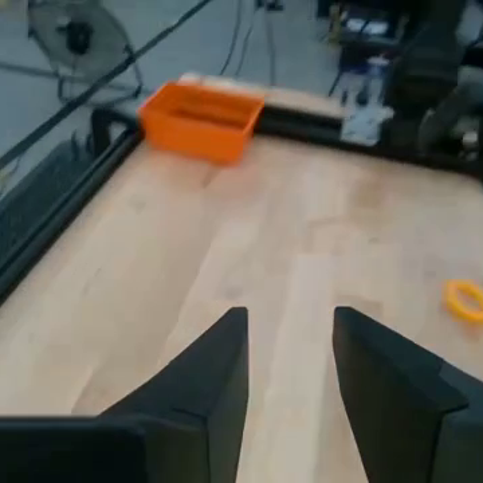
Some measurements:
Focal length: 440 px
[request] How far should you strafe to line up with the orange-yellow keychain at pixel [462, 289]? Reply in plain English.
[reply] The sideways correction needed to align the end effector with the orange-yellow keychain at pixel [462, 289] is 21.8cm to the right.
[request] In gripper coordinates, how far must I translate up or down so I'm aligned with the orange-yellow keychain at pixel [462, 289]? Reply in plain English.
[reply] In the gripper's frame, the vertical correction needed to align with the orange-yellow keychain at pixel [462, 289] is 14.5cm down.
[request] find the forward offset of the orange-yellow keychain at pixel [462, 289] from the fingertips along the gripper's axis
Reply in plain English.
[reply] Measured along the approach axis, the fingertips are short of the orange-yellow keychain at pixel [462, 289] by 32.2cm.
